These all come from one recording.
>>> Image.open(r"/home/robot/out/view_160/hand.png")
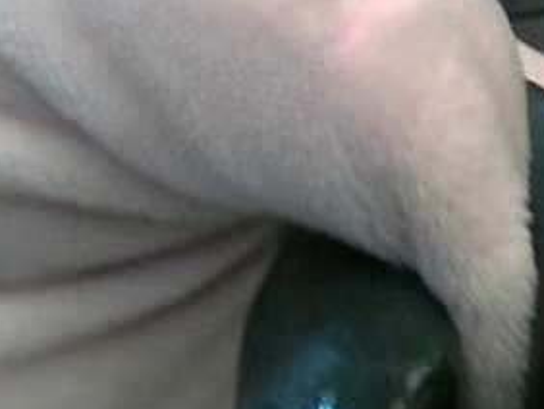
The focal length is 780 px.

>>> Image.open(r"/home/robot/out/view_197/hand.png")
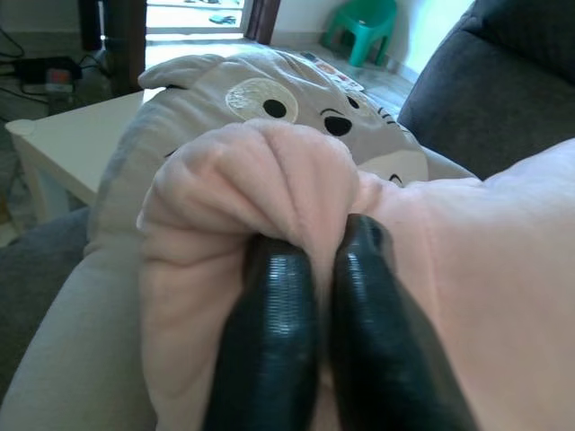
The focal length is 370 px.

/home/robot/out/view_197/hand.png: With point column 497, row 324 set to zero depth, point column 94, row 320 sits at 8.9 cm.
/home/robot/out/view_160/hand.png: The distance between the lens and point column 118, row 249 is 7.9 cm.
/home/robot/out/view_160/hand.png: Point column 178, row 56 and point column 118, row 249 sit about 2.5 cm from each other.
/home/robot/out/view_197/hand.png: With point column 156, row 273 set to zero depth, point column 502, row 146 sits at 39.4 cm.
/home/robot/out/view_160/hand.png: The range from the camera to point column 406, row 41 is 5.9 cm.
